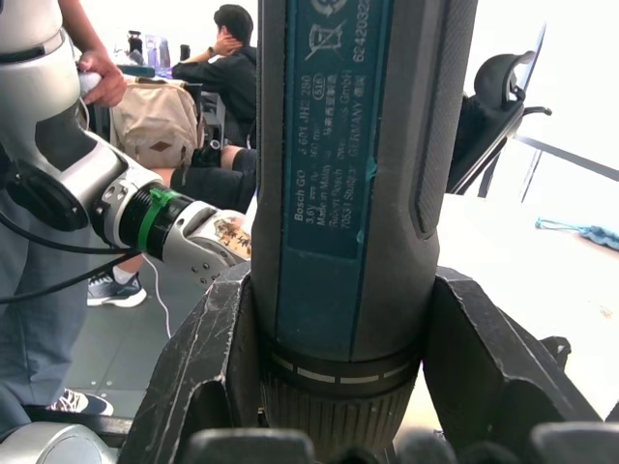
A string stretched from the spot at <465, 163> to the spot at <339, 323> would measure 1133 mm.
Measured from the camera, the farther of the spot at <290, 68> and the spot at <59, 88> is the spot at <59, 88>.
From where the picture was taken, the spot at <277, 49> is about 61 mm away.
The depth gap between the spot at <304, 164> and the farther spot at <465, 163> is 1032 mm.
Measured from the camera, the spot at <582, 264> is 518 mm away.
